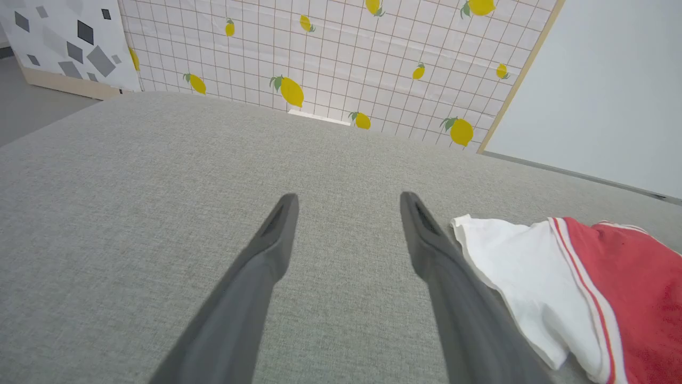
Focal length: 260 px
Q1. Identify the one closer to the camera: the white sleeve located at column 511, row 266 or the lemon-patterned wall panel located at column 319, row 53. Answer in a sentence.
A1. In the depth comparison of the white sleeve located at column 511, row 266 and the lemon-patterned wall panel located at column 319, row 53, the closer one is the white sleeve.

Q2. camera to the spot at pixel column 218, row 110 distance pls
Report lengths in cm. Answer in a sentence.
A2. From the viewpoint of this photo, the spot at pixel column 218, row 110 is 36 cm away.

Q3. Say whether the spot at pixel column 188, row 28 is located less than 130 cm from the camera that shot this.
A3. yep

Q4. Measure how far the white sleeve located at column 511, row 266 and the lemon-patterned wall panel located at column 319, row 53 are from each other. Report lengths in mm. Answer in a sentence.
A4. distance from the white sleeve located at column 511, row 266 to the lemon-patterned wall panel located at column 319, row 53 is roughly 772 mm

